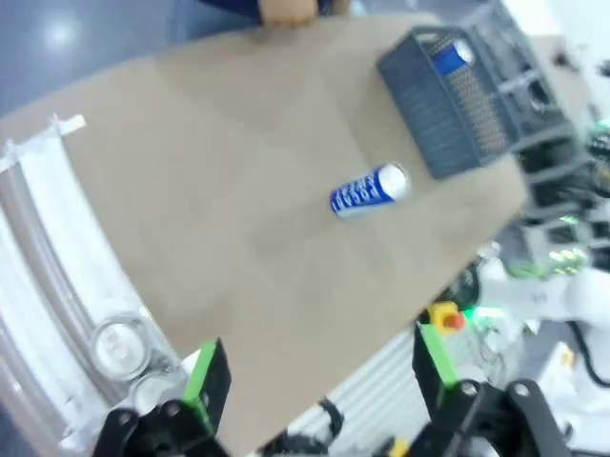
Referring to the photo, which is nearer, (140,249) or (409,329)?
(140,249)

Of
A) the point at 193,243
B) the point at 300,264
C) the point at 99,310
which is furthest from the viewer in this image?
the point at 300,264

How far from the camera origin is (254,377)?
45.3cm

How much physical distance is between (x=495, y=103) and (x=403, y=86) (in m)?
0.265

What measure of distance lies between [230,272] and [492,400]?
406mm

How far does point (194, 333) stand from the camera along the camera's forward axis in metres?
0.425

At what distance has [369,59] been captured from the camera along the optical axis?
0.637 m

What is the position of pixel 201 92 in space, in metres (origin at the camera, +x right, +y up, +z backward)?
(-0.168, 0.234, -0.471)

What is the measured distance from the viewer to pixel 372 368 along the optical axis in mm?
707

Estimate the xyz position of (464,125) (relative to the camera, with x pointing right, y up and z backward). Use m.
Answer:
(0.269, 0.214, -0.543)

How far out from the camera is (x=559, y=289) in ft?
2.121

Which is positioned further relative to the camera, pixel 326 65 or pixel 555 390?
pixel 555 390

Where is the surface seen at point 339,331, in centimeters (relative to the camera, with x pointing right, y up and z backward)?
(4.3, -13.3, -52.5)

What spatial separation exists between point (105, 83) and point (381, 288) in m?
0.551

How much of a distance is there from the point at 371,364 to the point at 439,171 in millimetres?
427

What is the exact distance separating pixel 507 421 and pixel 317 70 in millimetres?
619

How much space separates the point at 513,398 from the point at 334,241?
46.0 cm

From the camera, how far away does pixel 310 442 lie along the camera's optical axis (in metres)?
0.596

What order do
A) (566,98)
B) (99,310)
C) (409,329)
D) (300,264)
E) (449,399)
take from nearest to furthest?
1. (449,399)
2. (99,310)
3. (300,264)
4. (409,329)
5. (566,98)

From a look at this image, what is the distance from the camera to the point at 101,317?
369 millimetres

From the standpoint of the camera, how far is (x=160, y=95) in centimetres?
44.2

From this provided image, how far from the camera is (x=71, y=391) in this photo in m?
0.333

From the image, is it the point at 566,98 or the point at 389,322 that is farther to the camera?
the point at 566,98
